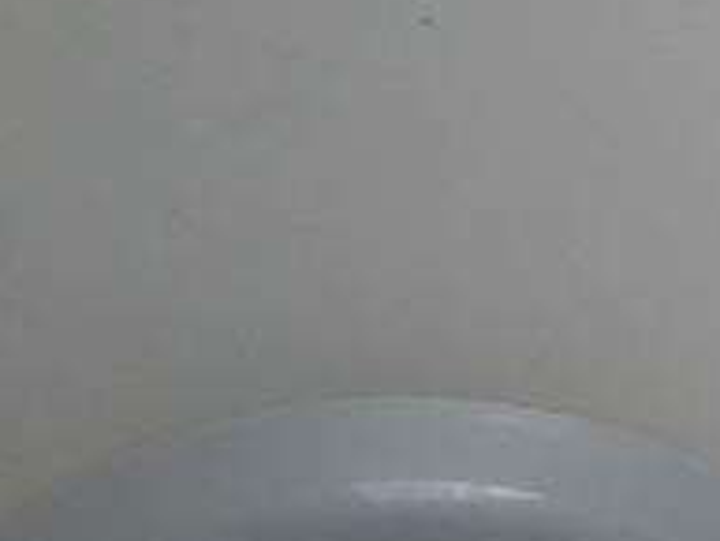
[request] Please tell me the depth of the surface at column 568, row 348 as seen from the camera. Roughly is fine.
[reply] 35 cm
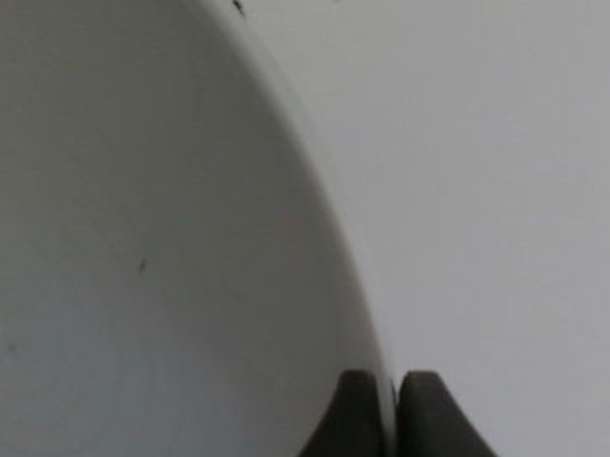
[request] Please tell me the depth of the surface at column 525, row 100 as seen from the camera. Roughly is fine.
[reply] 18 cm
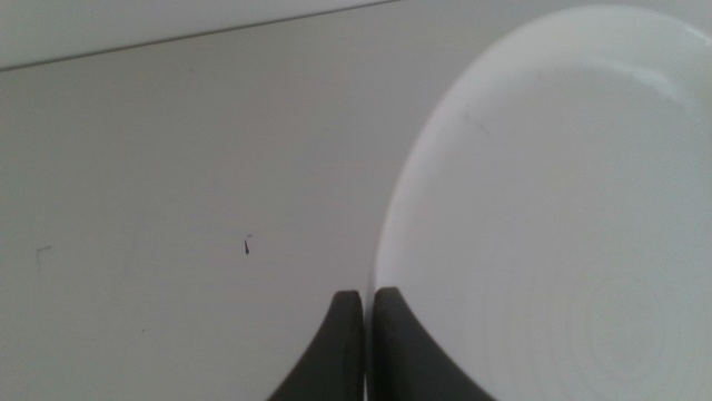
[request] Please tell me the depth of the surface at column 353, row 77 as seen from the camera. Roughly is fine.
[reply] 34 cm
